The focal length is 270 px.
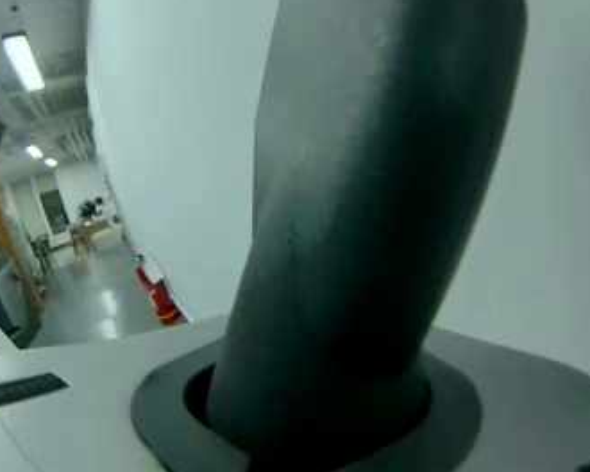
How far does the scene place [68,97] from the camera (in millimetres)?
2159

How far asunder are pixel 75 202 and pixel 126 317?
1.734 m

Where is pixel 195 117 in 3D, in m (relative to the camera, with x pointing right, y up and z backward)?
(-0.160, 0.179, -0.383)

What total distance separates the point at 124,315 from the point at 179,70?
7.336 feet

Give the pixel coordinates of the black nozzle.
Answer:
(370, 117)

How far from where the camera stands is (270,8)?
18.3 cm

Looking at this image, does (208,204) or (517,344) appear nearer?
(517,344)

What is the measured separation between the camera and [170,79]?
412 mm

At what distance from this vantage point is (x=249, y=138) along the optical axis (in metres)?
0.295

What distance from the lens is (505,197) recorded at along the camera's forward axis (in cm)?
12.9

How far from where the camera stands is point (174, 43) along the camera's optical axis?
1.161ft

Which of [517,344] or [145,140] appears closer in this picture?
[517,344]

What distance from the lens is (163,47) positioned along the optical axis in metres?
0.393

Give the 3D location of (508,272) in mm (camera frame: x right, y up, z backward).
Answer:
(134, -30, -147)

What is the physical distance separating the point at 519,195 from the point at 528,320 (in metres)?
0.092

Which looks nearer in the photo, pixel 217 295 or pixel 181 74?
pixel 181 74

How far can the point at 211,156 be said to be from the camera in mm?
392

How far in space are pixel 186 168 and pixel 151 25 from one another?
0.315m
